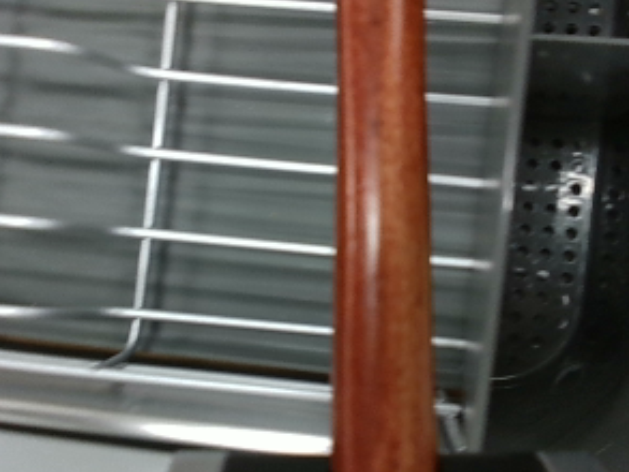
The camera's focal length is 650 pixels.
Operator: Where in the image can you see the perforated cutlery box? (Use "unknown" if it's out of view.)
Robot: (x=574, y=213)
